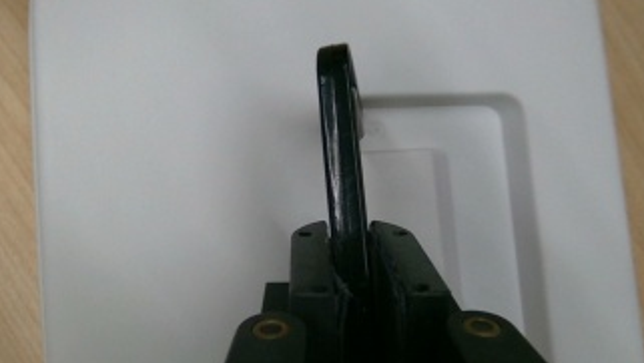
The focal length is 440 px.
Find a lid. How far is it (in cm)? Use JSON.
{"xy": [187, 187], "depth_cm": 14.1}
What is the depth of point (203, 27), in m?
0.145
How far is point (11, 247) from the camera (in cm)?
13.3
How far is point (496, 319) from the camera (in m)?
0.071
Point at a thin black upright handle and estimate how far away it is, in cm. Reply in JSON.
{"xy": [344, 157], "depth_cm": 8.8}
